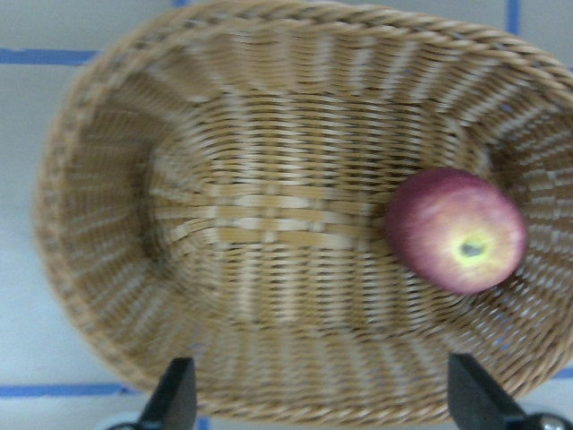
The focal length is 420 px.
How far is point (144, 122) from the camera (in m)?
0.260
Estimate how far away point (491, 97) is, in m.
0.269
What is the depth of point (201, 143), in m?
0.281
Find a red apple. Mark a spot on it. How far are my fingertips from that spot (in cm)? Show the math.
Where the fingertips would meet: pixel (318, 365), depth: about 16.0 cm
Red apple: pixel (457, 230), depth: about 23.6 cm
Forward = object depth - fingertip depth = 23.6 - 16.0 = 7.6 cm
Right of the fingertips: about 8.4 cm
Down from the fingertips: about -4.9 cm
Distance = sqrt(forward^2 + right^2 + down^2) = sqrt(7.6^2 + 8.4^2 + (-4.9)^2) = 12.3 cm
